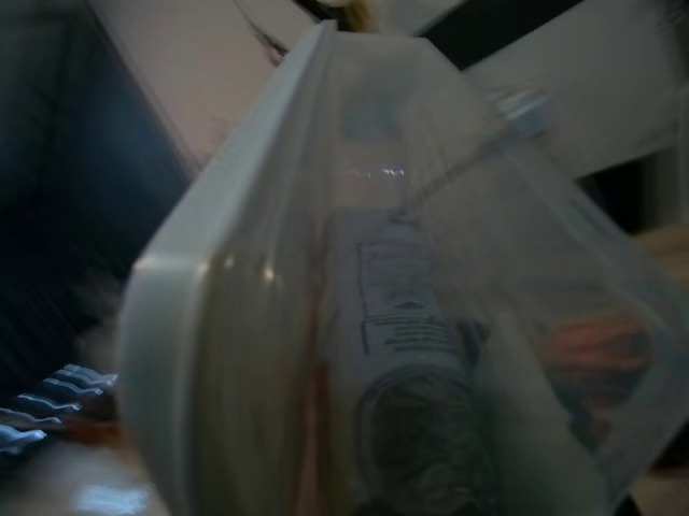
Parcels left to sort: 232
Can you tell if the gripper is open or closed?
No, the gripper's jaws can't be made out clearly enough to tell.
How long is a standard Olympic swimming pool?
50 metres
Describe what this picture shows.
It is a dim, blurry close-up of a pale, translucent plastic-like object with a printed label visible in the middle, and a dark area off to the left.
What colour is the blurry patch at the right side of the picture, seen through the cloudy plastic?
Orange-red
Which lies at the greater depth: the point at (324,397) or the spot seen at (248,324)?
I think the point at (324,397).
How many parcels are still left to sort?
232 parcels
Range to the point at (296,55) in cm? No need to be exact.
Roughly 15 cm.
